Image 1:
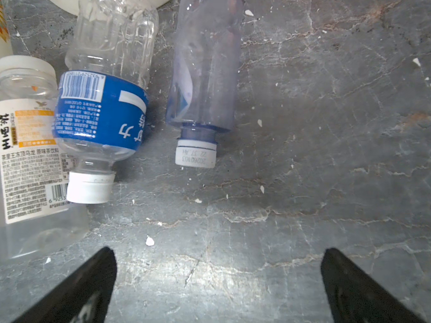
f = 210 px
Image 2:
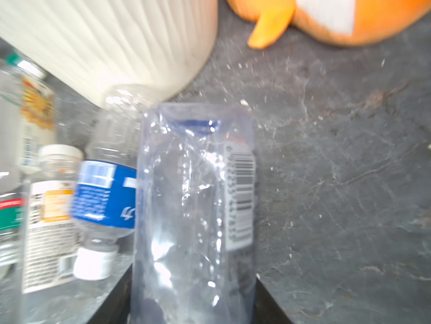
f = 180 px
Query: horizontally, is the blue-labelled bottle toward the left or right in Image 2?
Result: Left.
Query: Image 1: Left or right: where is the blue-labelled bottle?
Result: Left.
